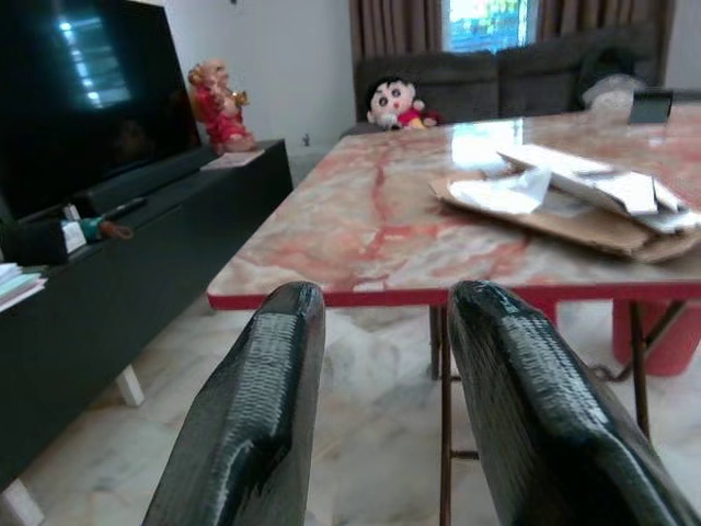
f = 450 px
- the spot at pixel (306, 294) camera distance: 0.09 metres.
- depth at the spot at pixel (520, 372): 0.06 metres.
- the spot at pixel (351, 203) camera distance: 0.63 metres.
